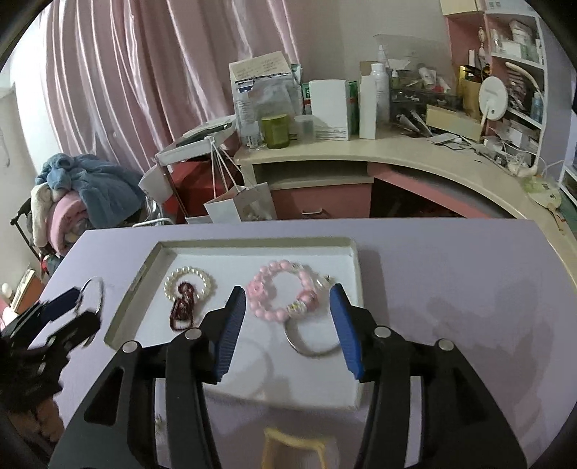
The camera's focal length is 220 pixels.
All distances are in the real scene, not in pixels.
A straight line from point 310,360 to point 390,280 would be 13 cm long.
Of point 249,141 and point 131,201, the camera is farther from point 131,201.
Going straight from point 264,149 to point 249,141 covers 5 cm.
When point 364,366 and point 255,382 are compared by camera distance, the farther is point 255,382.
Comparing point 264,149 and point 390,280, the smaller distance from the camera belongs to point 390,280.
From the viewpoint of this photo, point 310,360 is 19 cm away.
